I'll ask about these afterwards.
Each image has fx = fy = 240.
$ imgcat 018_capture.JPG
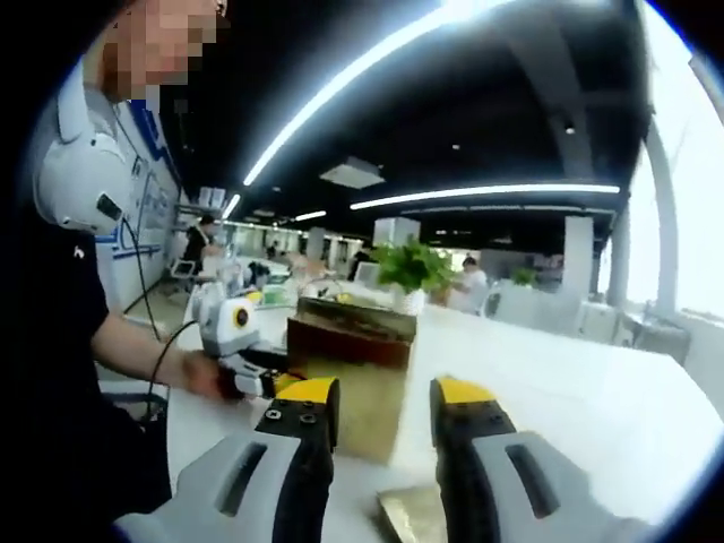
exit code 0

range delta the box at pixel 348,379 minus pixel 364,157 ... -11.6 ft
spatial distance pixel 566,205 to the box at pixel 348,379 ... 18.7 ft
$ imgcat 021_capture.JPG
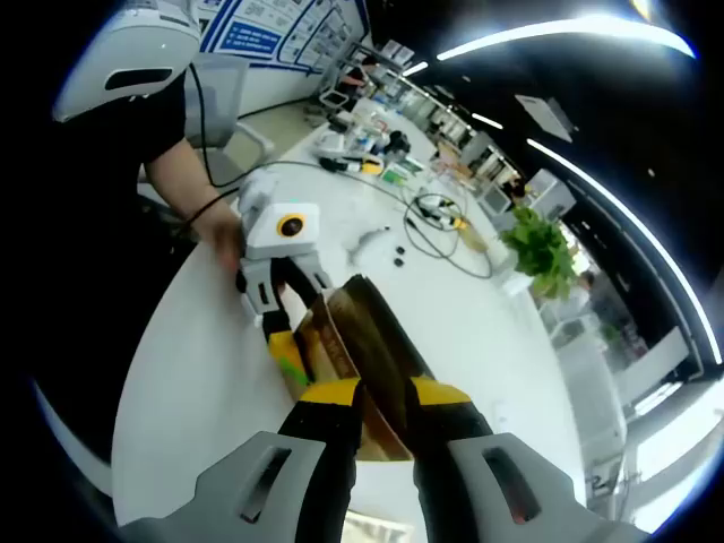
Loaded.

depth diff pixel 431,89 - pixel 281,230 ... 14.4 ft
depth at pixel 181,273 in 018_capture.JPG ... 8.6 ft
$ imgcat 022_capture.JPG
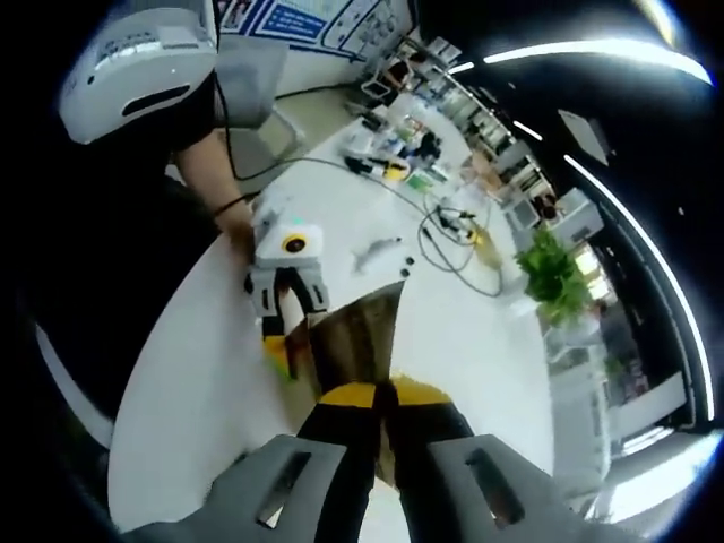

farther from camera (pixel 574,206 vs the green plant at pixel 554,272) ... pixel 574,206
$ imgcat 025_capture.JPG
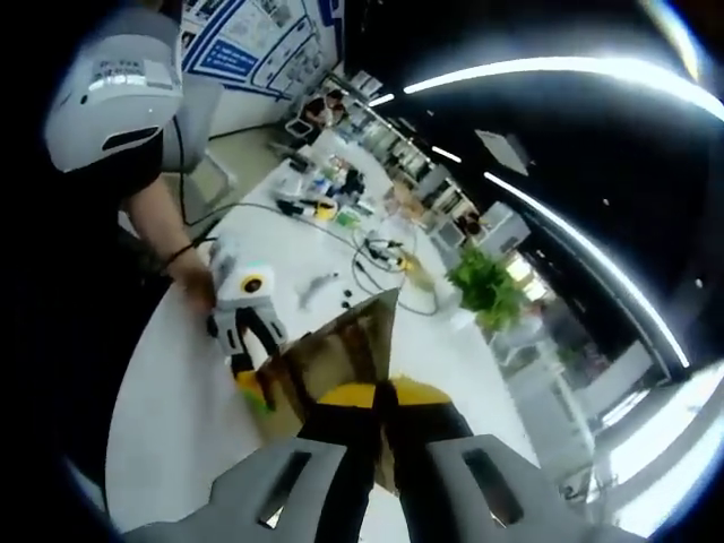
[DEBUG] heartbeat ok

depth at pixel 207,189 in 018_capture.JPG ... 14.3 ft
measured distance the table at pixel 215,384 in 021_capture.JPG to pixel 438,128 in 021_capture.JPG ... 20.5 ft
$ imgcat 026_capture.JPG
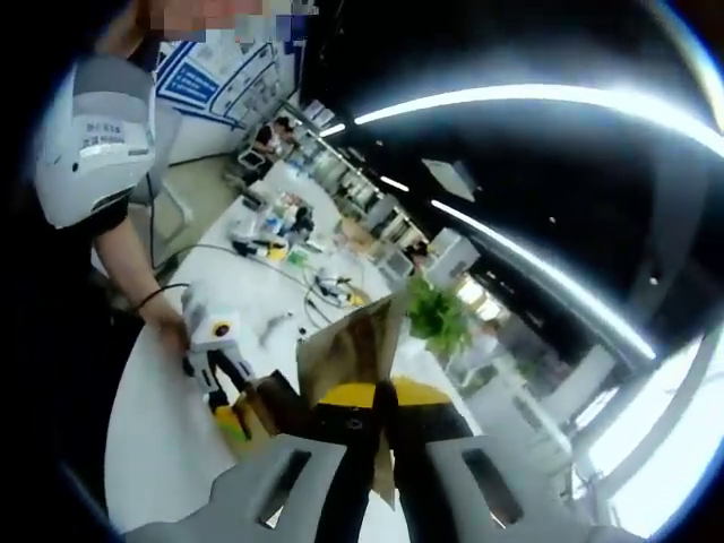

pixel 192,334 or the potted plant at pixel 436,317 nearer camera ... pixel 192,334
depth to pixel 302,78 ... 13.3 ft
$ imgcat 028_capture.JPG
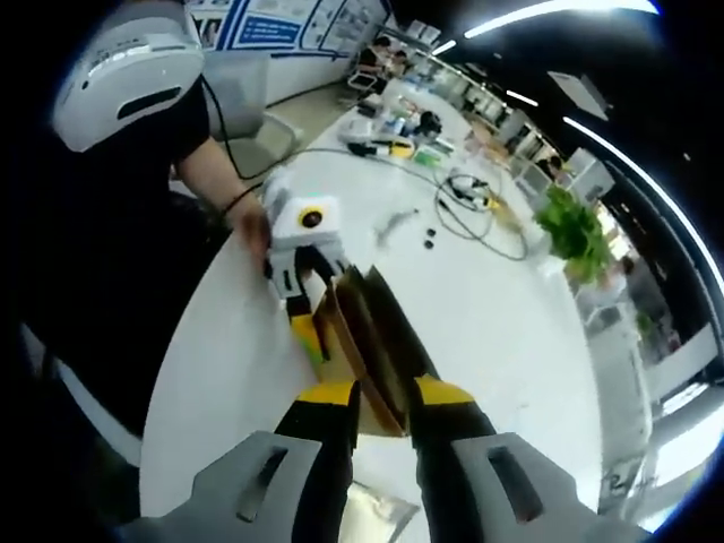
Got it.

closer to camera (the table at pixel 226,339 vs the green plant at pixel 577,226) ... the table
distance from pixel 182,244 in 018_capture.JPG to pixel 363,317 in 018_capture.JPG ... 12.9 ft
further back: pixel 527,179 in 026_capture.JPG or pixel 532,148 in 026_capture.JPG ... pixel 527,179 in 026_capture.JPG
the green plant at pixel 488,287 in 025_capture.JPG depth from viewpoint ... 2.6 ft
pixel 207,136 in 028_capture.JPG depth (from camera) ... 1.0 ft
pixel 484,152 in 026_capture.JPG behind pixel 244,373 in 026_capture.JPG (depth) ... 8.4 ft
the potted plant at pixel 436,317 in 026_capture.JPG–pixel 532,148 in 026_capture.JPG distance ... 8.0 ft
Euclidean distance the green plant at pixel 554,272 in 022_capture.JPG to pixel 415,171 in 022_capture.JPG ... 1.9 ft
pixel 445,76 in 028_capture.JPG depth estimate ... 13.2 ft
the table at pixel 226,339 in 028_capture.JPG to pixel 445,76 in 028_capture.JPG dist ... 20.2 ft
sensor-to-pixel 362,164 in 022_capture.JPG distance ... 2.1 ft
